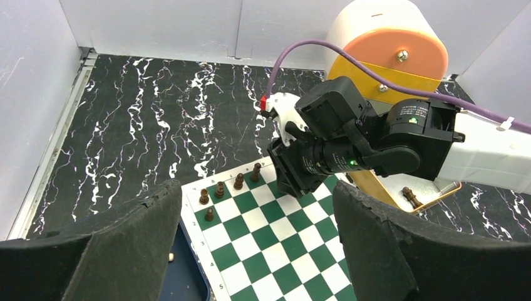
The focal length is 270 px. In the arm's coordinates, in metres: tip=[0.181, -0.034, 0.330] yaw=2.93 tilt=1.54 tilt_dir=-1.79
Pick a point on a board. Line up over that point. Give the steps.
Board: at (268, 248)
Spot straight below the gripper: (217, 296)
Error right in the picture ≈ 0.077 m
Error up in the picture ≈ 0.076 m
Picture right, in the arm's axes = (cos(yaw), sin(yaw)) = (cos(2.93), sin(2.93)) = (-0.978, 0.210)
Picture up, in the arm's axes = (-sin(yaw), cos(yaw)) = (-0.210, -0.978)
Move = error right * picture right + error up * picture up = 0.077 * (-0.978, 0.210) + 0.076 * (-0.210, -0.978) = (-0.091, -0.058) m
Goal = tip + move = (0.181, -0.034) + (-0.091, -0.058) = (0.090, -0.092) m
Length of the move = sqrt((-0.091)^2 + (-0.058)^2) = 0.108 m
Lined up to begin with (within 0.02 m)? 0.108 >= 0.02, so no
